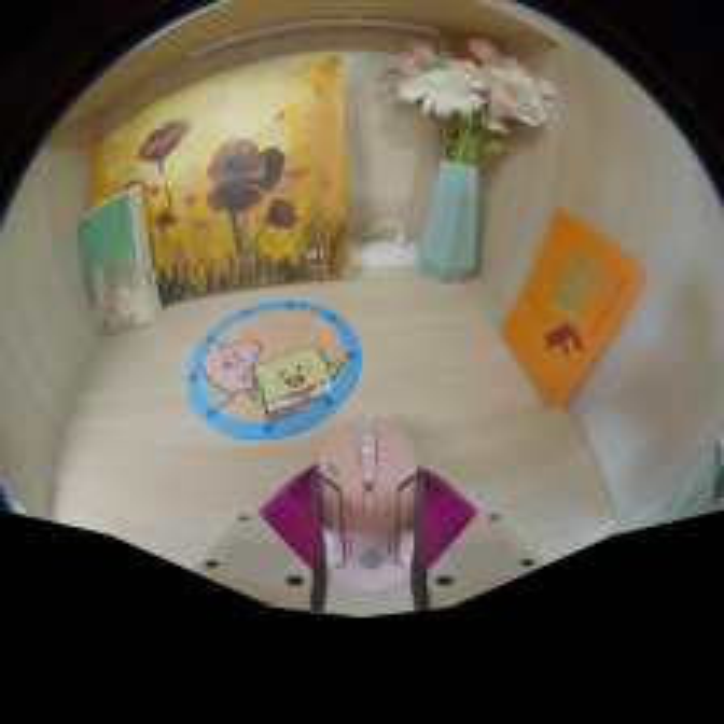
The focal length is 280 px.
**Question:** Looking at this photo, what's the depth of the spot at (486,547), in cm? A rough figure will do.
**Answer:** Looks like 7 centimetres.

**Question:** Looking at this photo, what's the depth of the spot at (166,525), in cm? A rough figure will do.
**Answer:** Looks like 18 centimetres.

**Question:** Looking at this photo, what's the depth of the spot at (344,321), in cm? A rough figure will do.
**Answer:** Looks like 36 centimetres.

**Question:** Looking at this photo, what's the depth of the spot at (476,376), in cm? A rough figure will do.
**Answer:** Looks like 31 centimetres.

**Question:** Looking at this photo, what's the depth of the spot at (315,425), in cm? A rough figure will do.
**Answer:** Looks like 27 centimetres.

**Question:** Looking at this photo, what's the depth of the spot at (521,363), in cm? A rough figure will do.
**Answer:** Looks like 31 centimetres.

